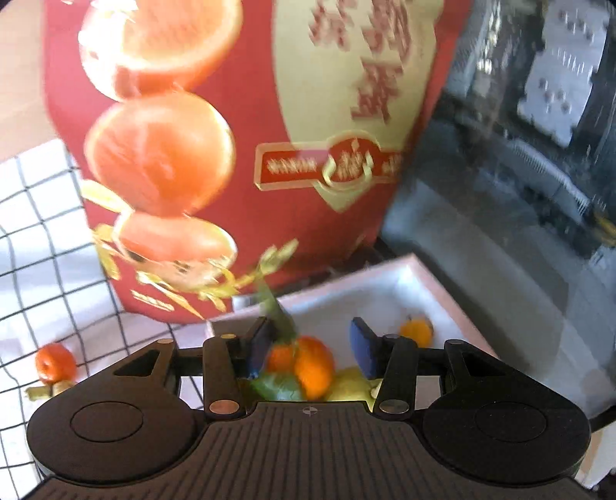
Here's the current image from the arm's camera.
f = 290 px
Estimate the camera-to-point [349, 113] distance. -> Roughly 148 mm
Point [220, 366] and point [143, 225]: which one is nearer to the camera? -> Point [220, 366]
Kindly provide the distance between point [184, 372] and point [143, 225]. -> Roughly 108 mm
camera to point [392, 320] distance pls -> Roughly 282 mm
